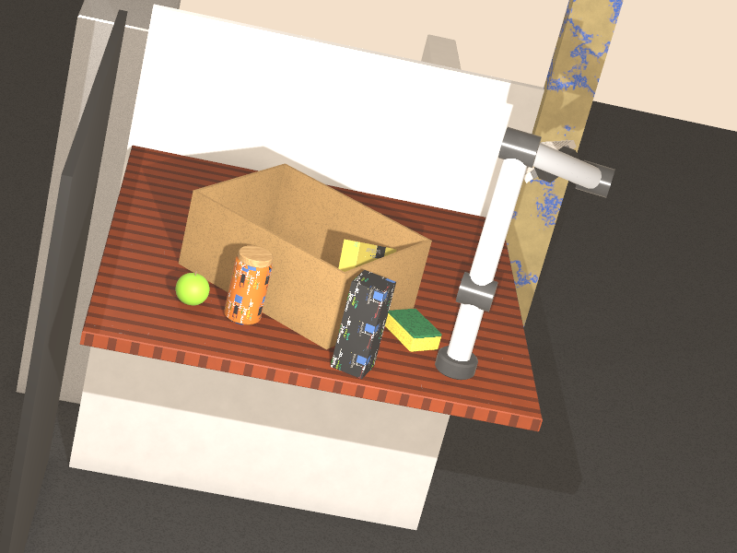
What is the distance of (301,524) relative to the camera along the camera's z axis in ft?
14.972

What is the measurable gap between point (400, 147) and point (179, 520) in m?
1.107

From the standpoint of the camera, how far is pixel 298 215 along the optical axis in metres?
3.837

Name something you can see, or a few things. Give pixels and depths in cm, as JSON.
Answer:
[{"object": "box", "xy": [363, 323], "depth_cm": 337.2}, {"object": "sponge", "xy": [413, 330], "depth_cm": 356.5}]

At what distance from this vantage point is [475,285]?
342.9cm

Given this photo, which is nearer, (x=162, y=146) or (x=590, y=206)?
(x=162, y=146)

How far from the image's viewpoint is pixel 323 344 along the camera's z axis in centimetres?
349.0

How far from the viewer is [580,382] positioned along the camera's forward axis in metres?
5.623

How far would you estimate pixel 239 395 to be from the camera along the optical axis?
447.1 cm

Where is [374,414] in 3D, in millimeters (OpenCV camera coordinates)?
(15, 350, 4502)

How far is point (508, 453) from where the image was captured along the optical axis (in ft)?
16.802

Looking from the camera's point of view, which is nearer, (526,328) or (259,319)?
(259,319)

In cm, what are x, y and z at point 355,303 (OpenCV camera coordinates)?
(-2.5, 5.2, 336.3)

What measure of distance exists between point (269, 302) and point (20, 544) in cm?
90.7

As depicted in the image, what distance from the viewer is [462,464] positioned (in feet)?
16.431

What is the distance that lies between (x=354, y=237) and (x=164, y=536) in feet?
3.505

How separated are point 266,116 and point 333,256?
496 mm

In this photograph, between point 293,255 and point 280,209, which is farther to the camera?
point 280,209
